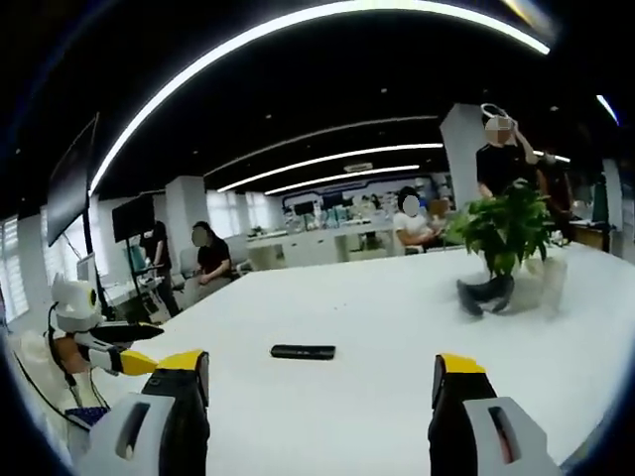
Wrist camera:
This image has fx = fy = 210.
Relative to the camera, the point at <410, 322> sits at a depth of 47cm.
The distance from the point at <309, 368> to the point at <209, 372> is 24cm.
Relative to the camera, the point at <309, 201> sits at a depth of 424cm.
